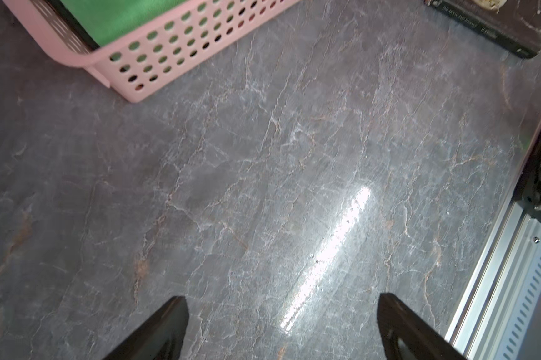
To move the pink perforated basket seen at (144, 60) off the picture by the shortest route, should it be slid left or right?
left
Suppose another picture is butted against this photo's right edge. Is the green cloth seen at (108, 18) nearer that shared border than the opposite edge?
no
